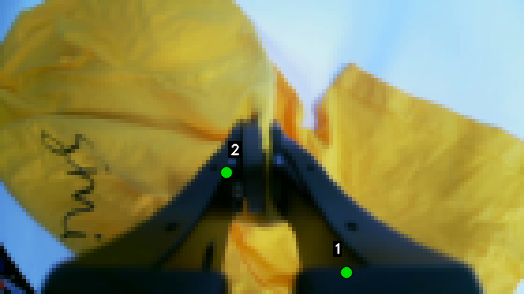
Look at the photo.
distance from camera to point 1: 1.5 inches
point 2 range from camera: 3.3 inches
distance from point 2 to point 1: 2.2 inches
